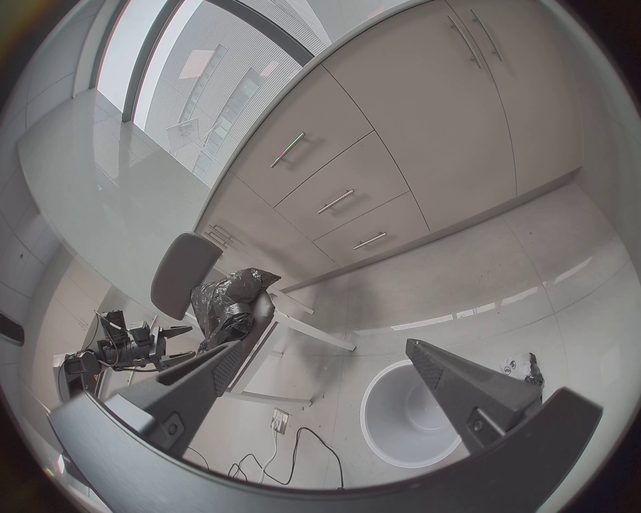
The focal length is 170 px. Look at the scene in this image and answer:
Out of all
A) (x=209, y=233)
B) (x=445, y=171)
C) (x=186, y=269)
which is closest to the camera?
(x=445, y=171)

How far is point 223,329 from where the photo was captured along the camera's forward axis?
1.289ft

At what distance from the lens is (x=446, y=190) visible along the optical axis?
1.502ft

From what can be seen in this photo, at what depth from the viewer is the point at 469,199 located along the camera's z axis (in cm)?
45.2

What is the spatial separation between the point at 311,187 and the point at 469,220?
640 millimetres

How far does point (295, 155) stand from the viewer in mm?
471

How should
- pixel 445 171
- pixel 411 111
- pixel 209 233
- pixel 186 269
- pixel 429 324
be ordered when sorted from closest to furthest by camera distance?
pixel 411 111
pixel 445 171
pixel 429 324
pixel 186 269
pixel 209 233

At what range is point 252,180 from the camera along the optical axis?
0.558 m

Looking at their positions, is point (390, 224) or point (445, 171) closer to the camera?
point (445, 171)

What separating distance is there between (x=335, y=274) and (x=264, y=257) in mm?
429

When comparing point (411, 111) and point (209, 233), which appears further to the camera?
point (209, 233)

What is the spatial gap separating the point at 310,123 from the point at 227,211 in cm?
50.9

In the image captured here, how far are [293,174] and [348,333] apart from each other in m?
0.690

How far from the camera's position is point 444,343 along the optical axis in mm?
453

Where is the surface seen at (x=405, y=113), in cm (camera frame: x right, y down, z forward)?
(21.3, -35.5, 32.5)

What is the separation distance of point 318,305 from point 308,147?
82.1 centimetres

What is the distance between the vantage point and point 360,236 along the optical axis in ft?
2.252

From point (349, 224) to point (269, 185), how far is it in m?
0.326

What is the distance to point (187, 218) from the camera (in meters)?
1.064

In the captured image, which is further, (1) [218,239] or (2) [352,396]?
(1) [218,239]

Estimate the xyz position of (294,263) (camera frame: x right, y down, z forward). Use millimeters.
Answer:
(-135, 38, 906)

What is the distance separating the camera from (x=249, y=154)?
0.484 meters

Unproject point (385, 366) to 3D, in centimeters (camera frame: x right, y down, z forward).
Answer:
(24.0, 40.3, 54.7)
